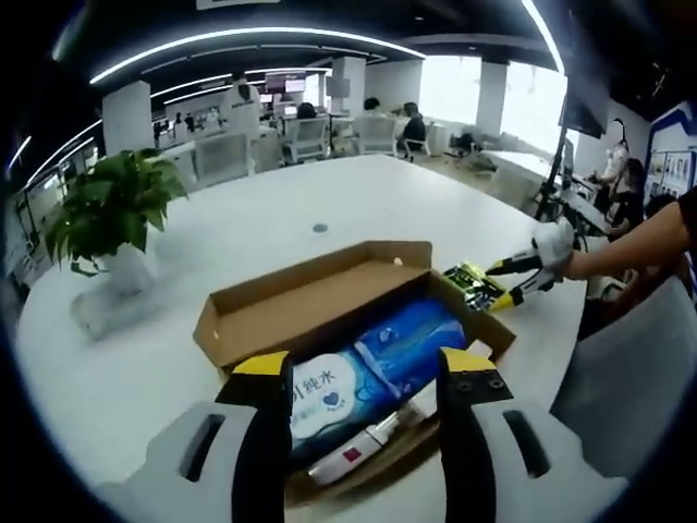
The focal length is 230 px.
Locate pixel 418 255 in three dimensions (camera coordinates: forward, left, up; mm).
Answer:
(333, -88, -3)

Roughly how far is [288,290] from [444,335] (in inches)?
9.72

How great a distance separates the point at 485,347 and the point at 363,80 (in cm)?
689.3

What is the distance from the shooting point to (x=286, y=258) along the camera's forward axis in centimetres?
45.7

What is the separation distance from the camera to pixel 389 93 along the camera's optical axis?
5.05 m

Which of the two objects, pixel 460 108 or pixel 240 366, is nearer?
pixel 240 366

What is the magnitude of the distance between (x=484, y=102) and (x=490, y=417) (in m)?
5.38

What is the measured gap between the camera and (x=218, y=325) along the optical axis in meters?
0.27

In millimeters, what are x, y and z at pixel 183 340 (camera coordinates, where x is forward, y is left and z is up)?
(276, 286, -142)

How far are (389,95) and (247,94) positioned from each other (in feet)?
14.62

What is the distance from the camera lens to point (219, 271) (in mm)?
413

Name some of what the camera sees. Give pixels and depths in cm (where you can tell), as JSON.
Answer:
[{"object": "packet", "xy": [471, 283], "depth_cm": 41.0}, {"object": "small white tube", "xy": [365, 447], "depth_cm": 17.2}, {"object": "potted green plant", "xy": [109, 218]}, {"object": "open brown cardboard shoe box", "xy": [327, 305], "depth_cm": 27.7}]

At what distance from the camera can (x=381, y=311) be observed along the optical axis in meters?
0.28

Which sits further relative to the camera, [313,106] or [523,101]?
[523,101]

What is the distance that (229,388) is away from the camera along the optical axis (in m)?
0.07

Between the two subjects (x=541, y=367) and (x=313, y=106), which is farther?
(x=313, y=106)

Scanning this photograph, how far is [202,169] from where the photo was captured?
1397 millimetres

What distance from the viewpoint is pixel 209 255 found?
0.45 m
